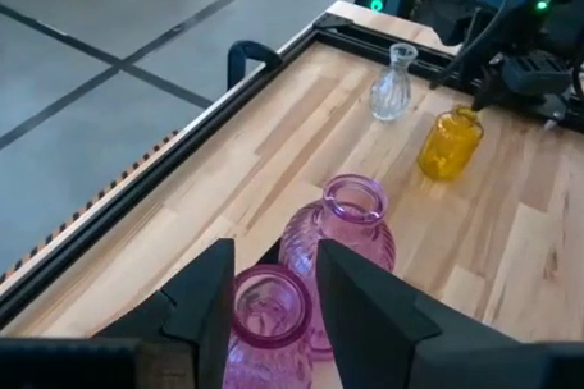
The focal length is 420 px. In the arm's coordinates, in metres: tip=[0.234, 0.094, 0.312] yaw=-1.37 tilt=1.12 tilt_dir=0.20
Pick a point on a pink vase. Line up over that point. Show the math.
Pink vase: pixel (264, 323)
Spot straight below the gripper: (268, 363)
Offset right in the image ≈ -0.002 m
Offset up in the image ≈ 0.016 m
Image right, in the arm's axes = (cos(yaw), sin(yaw)) = (cos(-1.37), sin(-1.37)) = (0.199, -0.980)
Image up, in the arm's axes = (-sin(yaw), cos(yaw)) = (0.980, 0.199)
Move = offset right × image right + offset up × image up = -0.002 × (0.199, -0.980) + 0.016 × (0.980, 0.199) = (0.015, 0.005) m
Target = tip + move = (0.234, 0.094) + (0.015, 0.005) = (0.249, 0.099) m
Length of the move = √(0.015² + 0.005²) = 0.016 m
Lined up to begin with (within 0.02 m)? 0.016 < 0.02, so yes
